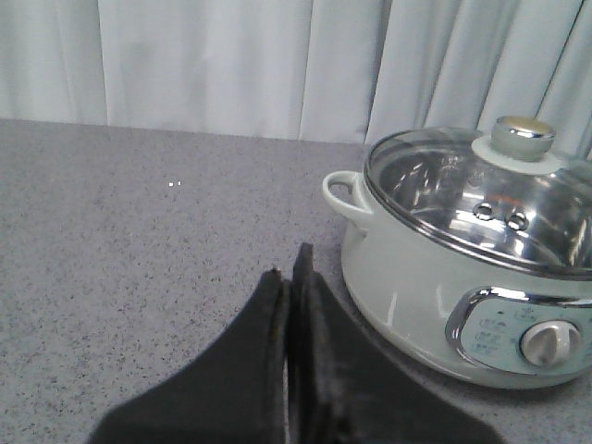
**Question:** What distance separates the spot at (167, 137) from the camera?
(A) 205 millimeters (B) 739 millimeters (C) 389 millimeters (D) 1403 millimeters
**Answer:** B

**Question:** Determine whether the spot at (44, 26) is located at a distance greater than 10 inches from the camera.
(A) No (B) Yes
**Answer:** B

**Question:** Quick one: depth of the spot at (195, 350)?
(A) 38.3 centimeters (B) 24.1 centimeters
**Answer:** A

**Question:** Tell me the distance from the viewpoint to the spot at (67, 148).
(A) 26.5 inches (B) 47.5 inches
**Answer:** A

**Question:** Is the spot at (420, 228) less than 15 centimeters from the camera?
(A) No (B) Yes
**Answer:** A

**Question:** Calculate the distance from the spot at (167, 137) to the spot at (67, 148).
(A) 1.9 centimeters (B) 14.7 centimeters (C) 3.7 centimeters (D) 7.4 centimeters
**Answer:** B

